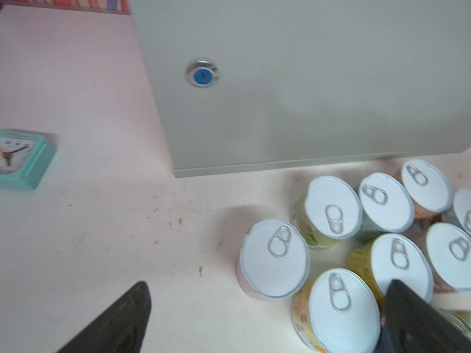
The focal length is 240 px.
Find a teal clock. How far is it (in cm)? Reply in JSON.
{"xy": [9, 161], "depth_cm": 28.0}
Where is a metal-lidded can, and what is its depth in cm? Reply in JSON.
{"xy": [326, 212], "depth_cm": 28.7}
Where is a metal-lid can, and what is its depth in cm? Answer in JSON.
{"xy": [336, 314], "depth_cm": 23.7}
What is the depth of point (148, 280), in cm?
27.2
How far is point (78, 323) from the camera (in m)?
0.243
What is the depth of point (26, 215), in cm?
28.0
